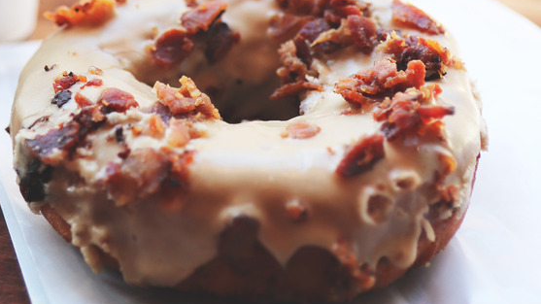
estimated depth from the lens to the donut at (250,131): 236 millimetres.
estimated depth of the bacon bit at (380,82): 245 millimetres.
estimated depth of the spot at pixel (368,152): 221 millimetres.
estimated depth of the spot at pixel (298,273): 222 millimetres.
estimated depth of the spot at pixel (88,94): 245 millimetres.
